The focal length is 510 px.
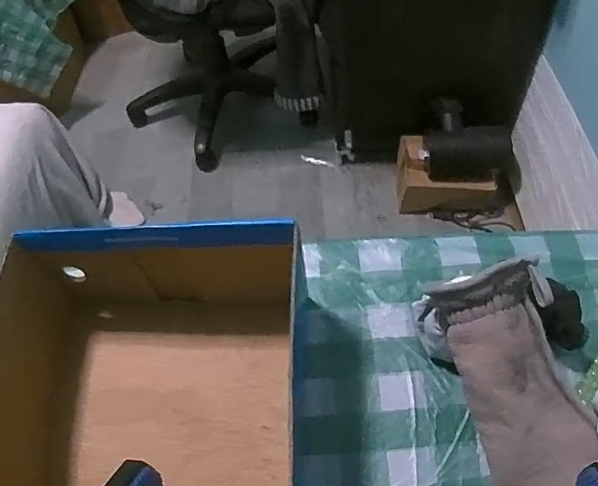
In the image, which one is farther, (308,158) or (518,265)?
(308,158)

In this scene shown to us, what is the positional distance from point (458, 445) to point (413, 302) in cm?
12.5

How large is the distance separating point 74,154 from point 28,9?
1.709 feet

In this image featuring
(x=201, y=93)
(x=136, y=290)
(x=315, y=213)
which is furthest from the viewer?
(x=201, y=93)

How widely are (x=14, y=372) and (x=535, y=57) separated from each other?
3.870ft

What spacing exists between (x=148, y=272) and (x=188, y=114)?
1306 mm

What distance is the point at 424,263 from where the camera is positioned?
431 millimetres

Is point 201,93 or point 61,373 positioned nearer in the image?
point 61,373

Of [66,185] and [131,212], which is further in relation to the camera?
[131,212]

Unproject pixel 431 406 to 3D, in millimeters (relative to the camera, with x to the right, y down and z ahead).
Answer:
(102, 125, 366)

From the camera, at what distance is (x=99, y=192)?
4.430 ft

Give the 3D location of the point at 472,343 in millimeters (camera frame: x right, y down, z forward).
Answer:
(111, 63, 306)

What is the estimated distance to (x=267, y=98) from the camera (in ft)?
5.232

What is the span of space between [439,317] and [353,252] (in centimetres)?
11.8

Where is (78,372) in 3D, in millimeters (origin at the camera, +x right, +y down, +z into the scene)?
(-189, 102, 390)

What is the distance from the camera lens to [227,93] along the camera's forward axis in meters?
1.495

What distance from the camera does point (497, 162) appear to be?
1193mm

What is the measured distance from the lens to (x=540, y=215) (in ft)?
3.771

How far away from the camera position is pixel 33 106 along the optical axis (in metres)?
1.098

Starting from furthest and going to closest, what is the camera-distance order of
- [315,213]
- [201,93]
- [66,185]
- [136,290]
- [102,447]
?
[201,93] → [315,213] → [66,185] → [136,290] → [102,447]

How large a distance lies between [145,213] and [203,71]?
473 millimetres

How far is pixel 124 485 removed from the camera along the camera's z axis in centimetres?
9.2

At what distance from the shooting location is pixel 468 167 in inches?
47.71
